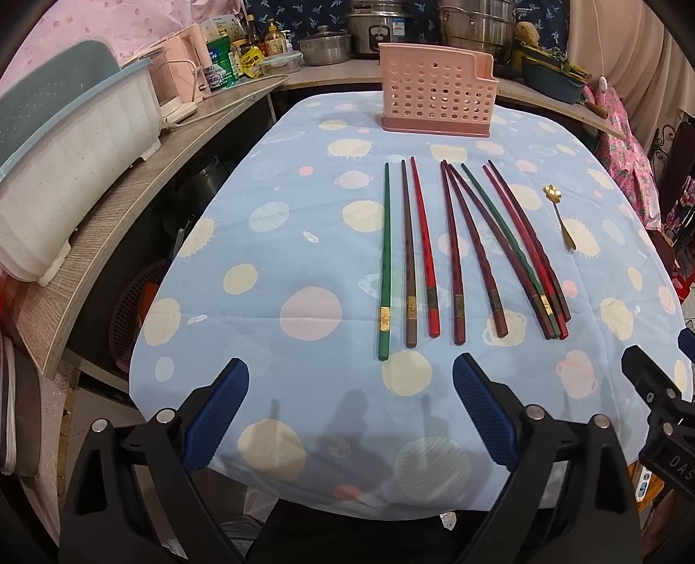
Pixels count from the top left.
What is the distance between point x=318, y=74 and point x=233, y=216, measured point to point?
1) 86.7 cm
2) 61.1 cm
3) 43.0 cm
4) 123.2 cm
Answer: 2
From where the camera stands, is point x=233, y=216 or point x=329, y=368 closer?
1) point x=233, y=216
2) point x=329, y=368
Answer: 2
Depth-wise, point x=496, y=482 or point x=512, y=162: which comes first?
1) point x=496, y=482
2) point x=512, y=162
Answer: 1
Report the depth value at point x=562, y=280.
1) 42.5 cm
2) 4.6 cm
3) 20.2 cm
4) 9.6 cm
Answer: 3
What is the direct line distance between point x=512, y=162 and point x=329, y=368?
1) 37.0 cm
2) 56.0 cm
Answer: 1
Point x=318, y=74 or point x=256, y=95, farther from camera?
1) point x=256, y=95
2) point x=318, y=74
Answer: 2
